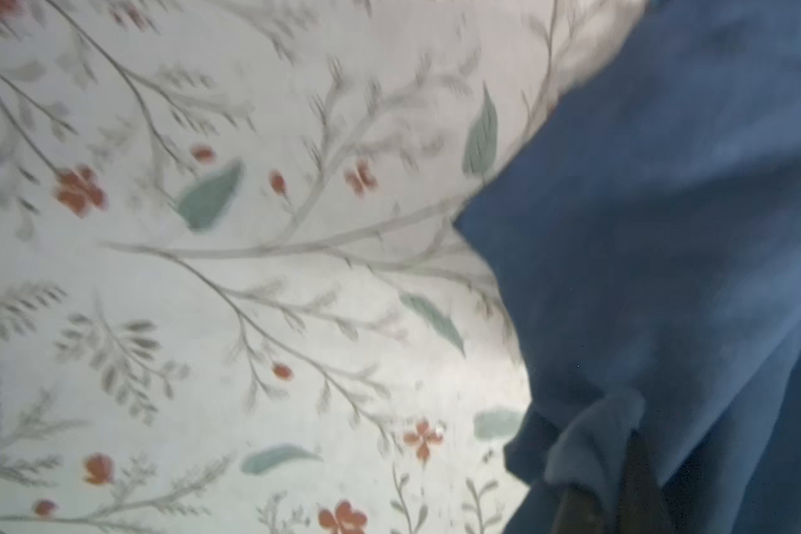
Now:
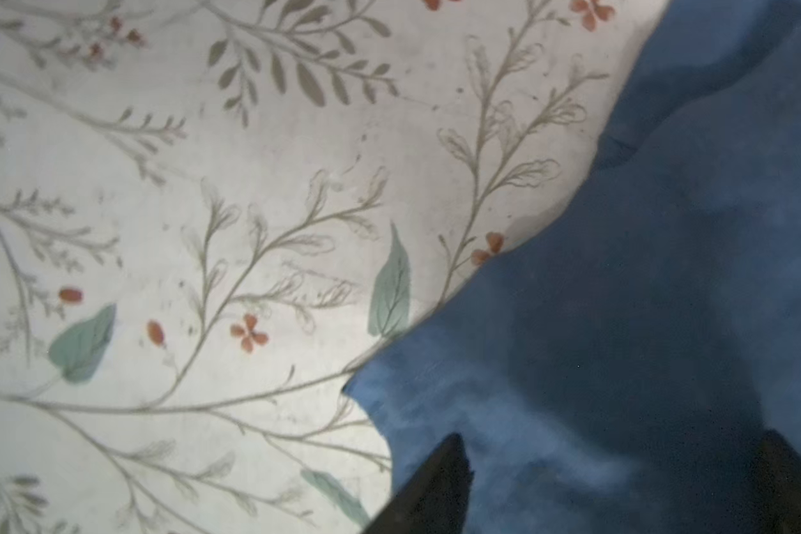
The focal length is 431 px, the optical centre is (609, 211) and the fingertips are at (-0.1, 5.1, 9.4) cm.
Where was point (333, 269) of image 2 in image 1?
[434, 122]
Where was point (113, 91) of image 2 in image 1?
out of view
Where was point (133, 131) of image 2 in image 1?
[271, 17]
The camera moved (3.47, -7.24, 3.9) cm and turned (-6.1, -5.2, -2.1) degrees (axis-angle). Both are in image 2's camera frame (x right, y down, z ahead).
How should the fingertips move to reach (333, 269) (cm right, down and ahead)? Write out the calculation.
Same point in image 1: (434, 122)
Lens distortion: small
Without the rotation = (434, 122) rotated by (6.1, 5.2, 2.1) degrees = (478, 71)
Parallax in y = 71 - 269 = -198 px
Pixels from centre = 71 - 211 = -140 px
Depth = (focal length * move down - pixels from centre * move ahead) / parallax = (431 * (-7.24) - (-140) * 3.9) / (-198) = (-3120.44 - (-546)) / (-198) = -2574.44 / (-198) = 13.0 cm
Right of the camera = (x - centre x) * depth / focal length = (333 - 609) * 13.0 / 431 = -8.3 cm
Down from the camera = (y - centre y) * depth / focal length = (269 - 211) * 13.0 / 431 = 1.7 cm
Offset = (right, down, depth) - fingertips = (-8.3, 1.7, 13.0) - (-0.1, 5.1, 9.4) = (-8.2, -3.4, 3.6) cm
Between the fingers? no
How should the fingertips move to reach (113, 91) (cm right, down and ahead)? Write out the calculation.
Same point in image 1: out of view, so can't triangulate
Estimated depth ≈ 13.5 cm
Right of the camera ≈ -15.6 cm
Down from the camera ≈ -3.5 cm
Offset = (right, down, depth) - fingertips = (-15.6, -3.5, 13.5) - (-0.1, 5.1, 9.4) = (-15.5, -8.6, 4.1) cm
Between the fingers? no
